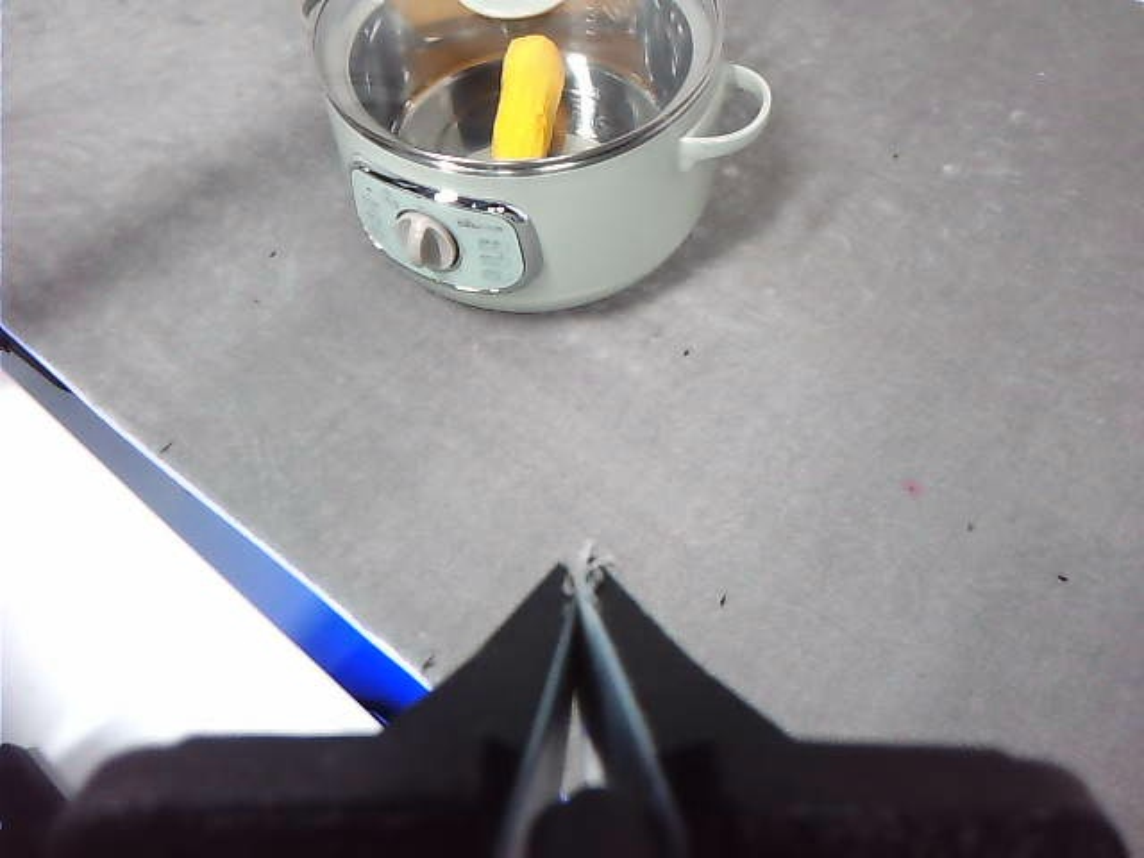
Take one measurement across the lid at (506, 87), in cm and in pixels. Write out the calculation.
True size ≈ 22.3 cm
Opposite edges: (326, 87), (703, 87)
Apparent size = 703 - 326 = 377 px
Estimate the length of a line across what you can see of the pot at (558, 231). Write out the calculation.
True size ≈ 22.9 cm
Opposite edges: (340, 156), (724, 156)
Apparent size = 724 - 340 = 384 px
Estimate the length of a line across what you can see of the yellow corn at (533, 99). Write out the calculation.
True size ≈ 3.9 cm
Opposite edges: (500, 94), (559, 103)
Apparent size = √((559 - 500)² + (103 - 94)²) = 60 px
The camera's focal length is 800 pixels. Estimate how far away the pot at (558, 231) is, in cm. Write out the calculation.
Depth = focal length × true size / apparent size = 800 × 22.9 / 384 = 47.7 cm
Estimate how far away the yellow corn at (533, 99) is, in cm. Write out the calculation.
Depth = focal length × true size / apparent size = 800 × 3.9 / 60 = 52.0 cm
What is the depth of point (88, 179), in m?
0.60
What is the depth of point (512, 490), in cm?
47.7
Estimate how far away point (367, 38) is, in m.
0.52
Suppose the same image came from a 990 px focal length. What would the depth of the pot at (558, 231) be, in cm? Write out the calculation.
Depth = focal length × true size / apparent size = 990 × 22.9 / 384 = 59.0 cm
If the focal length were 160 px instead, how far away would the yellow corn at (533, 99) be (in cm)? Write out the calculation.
Depth = focal length × true size / apparent size = 160 × 3.9 / 60 = 10.4 cm
